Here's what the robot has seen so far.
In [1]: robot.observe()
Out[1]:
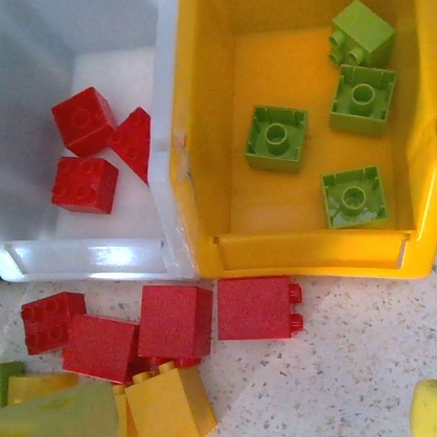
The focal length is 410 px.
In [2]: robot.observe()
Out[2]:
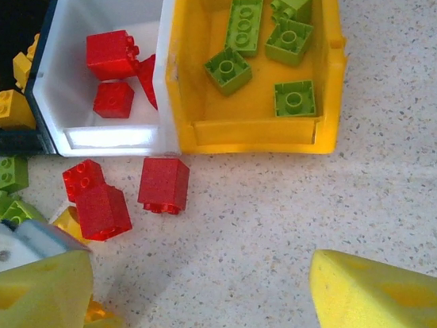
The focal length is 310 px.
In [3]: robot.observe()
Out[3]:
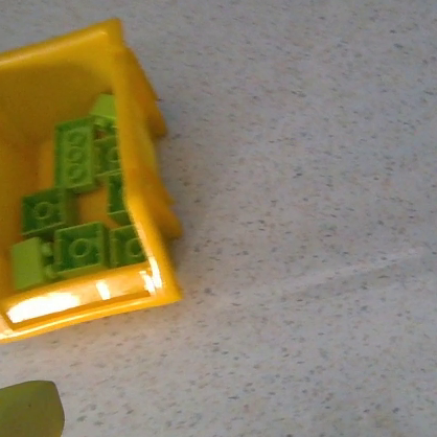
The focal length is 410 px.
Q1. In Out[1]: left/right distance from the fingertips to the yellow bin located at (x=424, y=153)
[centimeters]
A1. right 7.0

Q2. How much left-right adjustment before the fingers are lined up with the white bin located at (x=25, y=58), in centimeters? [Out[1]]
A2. left 14.4

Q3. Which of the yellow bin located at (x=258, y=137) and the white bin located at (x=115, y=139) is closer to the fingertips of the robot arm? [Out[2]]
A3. yellow bin

